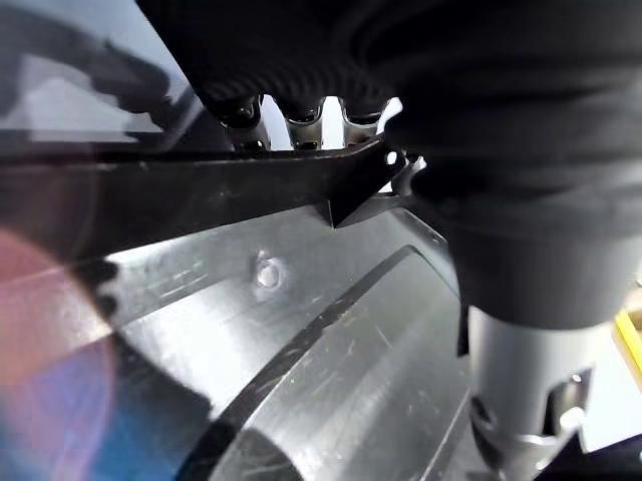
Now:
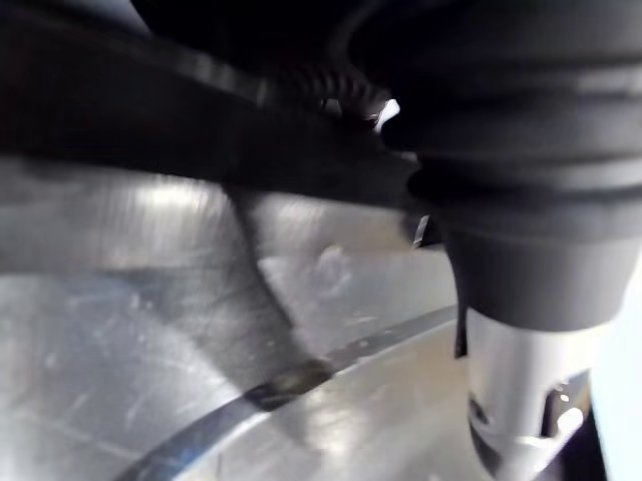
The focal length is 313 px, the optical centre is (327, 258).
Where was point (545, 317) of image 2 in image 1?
on the gripper
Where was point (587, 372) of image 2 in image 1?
on the gripper
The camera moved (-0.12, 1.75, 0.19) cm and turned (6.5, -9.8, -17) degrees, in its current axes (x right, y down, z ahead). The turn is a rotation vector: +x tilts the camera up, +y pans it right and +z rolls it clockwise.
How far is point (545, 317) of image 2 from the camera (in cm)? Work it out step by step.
Same point in image 1: it moves with the camera, so can't triangulate
Estimated depth ~ 5.8 cm
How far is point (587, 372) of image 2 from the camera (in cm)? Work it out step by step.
Same point in image 1: it moves with the camera, so can't triangulate
Estimated depth ~ 6.1 cm
